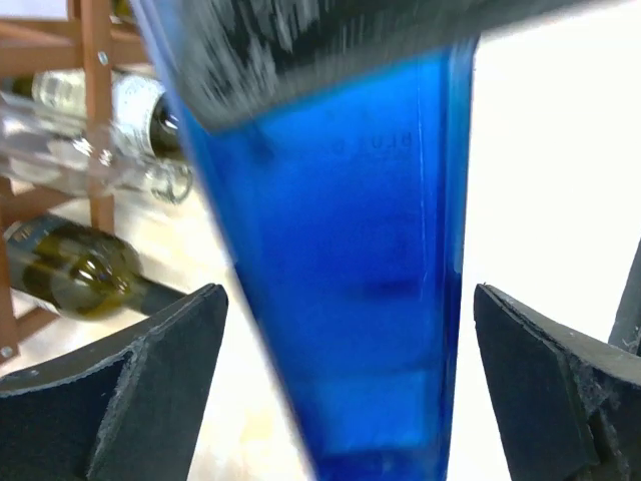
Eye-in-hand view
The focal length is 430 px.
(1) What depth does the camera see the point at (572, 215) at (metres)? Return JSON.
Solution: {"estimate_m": 0.406}
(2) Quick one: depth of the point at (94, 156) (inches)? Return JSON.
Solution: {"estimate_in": 12.5}
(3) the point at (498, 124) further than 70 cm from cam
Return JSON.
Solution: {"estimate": false}
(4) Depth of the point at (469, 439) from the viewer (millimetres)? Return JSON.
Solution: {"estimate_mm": 352}
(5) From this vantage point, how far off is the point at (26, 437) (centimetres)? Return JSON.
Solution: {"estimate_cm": 6.0}
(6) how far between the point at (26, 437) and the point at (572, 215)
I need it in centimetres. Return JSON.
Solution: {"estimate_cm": 45.2}
